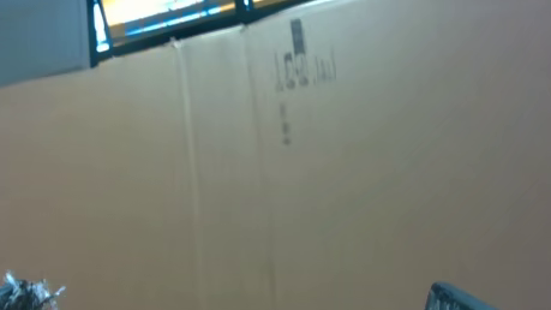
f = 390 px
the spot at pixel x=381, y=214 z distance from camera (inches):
26.1
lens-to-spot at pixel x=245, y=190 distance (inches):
28.2
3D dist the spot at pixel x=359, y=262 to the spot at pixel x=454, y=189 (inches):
7.5
